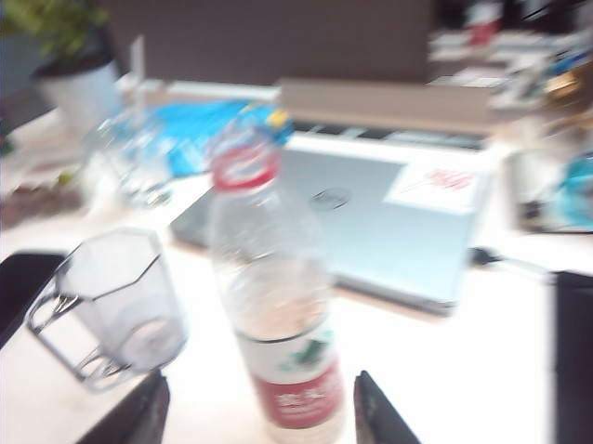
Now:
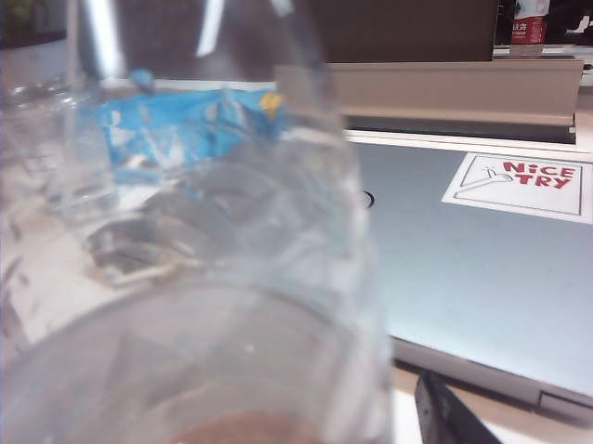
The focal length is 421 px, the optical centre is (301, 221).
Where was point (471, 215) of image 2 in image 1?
[405, 209]
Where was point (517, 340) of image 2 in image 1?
[416, 277]
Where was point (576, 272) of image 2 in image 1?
[454, 242]
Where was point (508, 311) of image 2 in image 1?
[414, 264]
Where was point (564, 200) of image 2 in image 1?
[460, 198]
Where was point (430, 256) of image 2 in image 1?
[378, 235]
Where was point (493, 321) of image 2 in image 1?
[406, 269]
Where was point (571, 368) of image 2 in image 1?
[438, 289]
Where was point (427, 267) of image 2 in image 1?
[376, 242]
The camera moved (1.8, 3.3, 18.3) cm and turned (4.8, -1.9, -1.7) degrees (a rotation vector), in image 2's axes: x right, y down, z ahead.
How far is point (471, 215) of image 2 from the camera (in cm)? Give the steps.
Match in image 1: (405, 209)
Lens distortion: small
With the camera's turn undone = (405, 209) rotated by (-4.8, 1.9, 1.7) degrees = (420, 248)
Shift in x = 420 - 471 = -51 px
Pixels from centre = 420 - 301 = 119 px
Depth = (focal length * move right - pixels from centre * move ahead) / shift = (421 * 1.8 - 119 * 18.3) / (-51) = (757.8 - 2177.7) / (-51) = -1419.9 / (-51) = 27.8 cm
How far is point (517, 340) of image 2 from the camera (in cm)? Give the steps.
Match in image 1: (416, 277)
Lens distortion: small
With the camera's turn undone = (416, 277) rotated by (-4.8, 1.9, 1.7) degrees = (431, 318)
Shift in x = 431 - 517 = -86 px
Pixels from centre = 431 - 301 = 130 px
Depth = (focal length * move right - pixels from centre * move ahead) / shift = (421 * 1.8 - 130 * 18.3) / (-86) = (757.8 - 2379) / (-86) = -1621.2 / (-86) = 18.9 cm
